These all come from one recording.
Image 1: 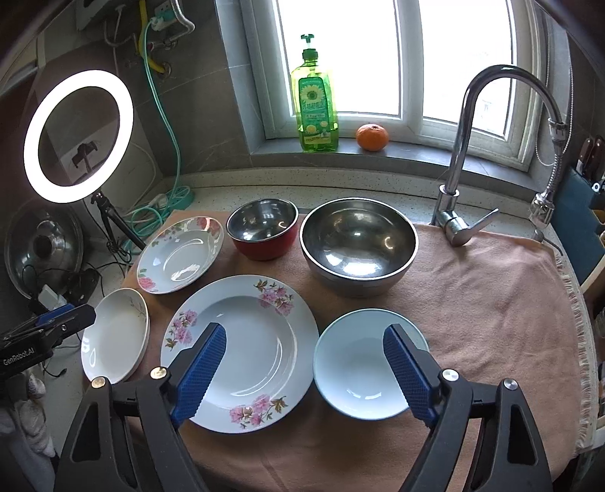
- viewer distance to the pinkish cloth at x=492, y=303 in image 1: 0.253 meters.
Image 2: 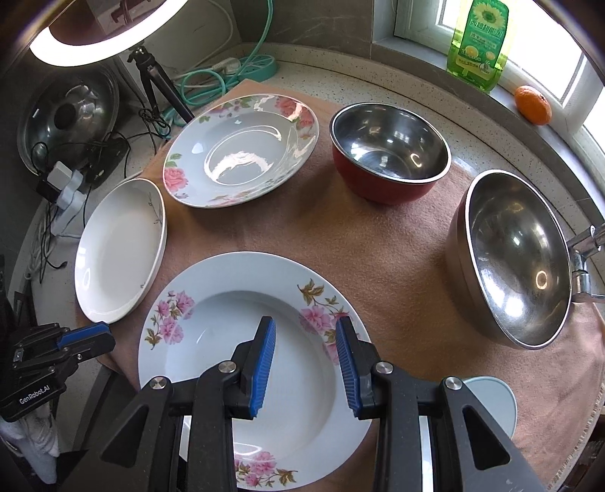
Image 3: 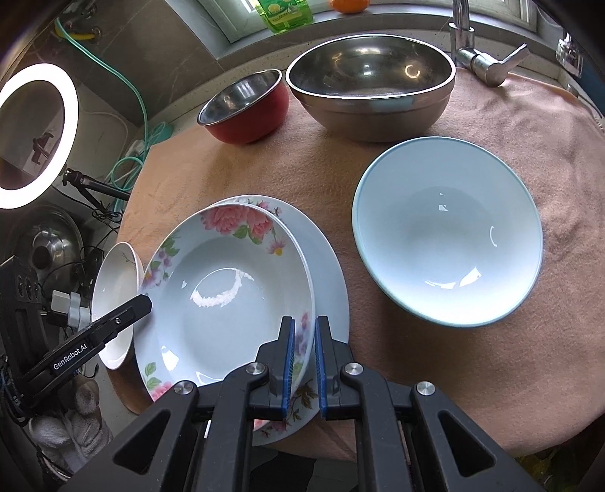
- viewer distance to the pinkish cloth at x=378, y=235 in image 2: 0.201 meters.
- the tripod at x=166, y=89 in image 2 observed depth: 0.248 meters.
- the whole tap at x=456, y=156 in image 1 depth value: 0.272 meters.
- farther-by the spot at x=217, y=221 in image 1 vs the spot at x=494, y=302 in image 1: 0.137 meters.
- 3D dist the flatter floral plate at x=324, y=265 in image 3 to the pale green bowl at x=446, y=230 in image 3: 0.081 meters.
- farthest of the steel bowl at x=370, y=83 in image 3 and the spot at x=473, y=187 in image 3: The steel bowl at x=370, y=83 in image 3.
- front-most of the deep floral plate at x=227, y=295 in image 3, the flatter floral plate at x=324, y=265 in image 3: The flatter floral plate.
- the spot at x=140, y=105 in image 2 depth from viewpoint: 0.343 meters.
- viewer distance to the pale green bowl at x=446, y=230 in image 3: 0.127 meters.
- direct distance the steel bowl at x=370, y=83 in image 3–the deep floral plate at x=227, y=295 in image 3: 0.238 meters.
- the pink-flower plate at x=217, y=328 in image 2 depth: 0.183 meters.
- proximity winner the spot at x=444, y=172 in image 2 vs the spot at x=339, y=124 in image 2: The spot at x=444, y=172 in image 2.
